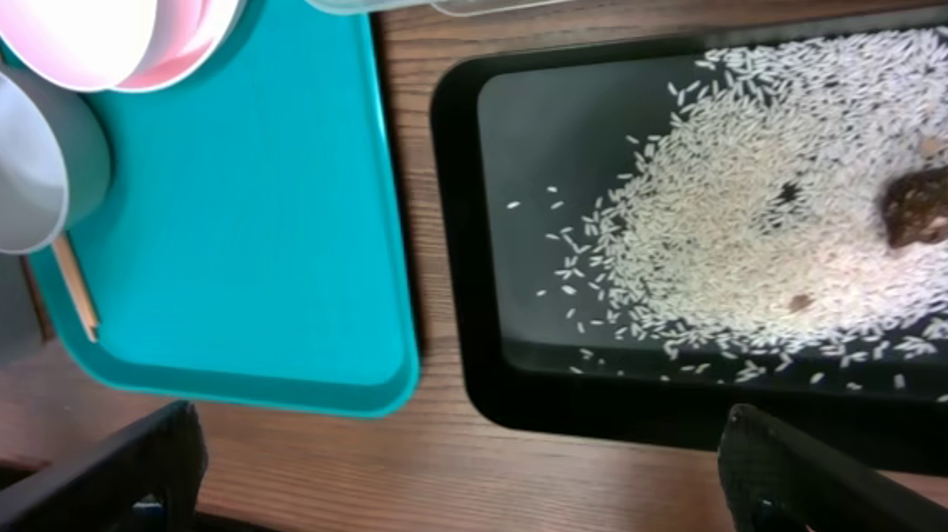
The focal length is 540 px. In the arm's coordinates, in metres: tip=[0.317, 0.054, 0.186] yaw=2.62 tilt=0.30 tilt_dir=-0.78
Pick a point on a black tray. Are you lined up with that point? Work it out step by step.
Black tray: pixel (910, 434)
Going straight down, the gripper lands at: (573, 176)
Gap right in the image ≈ 0.161 m
Gap up in the image ≈ -0.104 m
Image right, in the arm's axes = (cos(yaw), sin(yaw)) = (cos(2.62), sin(2.62)) = (-0.867, 0.498)
Image up, in the arm's axes = (-sin(yaw), cos(yaw)) = (-0.498, -0.867)
Move = gap right · image right + gap up · image up = 0.161 · (-0.867, 0.498) + (-0.104) · (-0.498, -0.867) = (-0.088, 0.170) m
New position = tip + move = (0.317, 0.054) + (-0.088, 0.170) = (0.229, 0.224) m
Distance to move = √((-0.088)² + 0.170²) = 0.191 m
Lined up (within 0.02 m)? 0.191 ≥ 0.02, so no
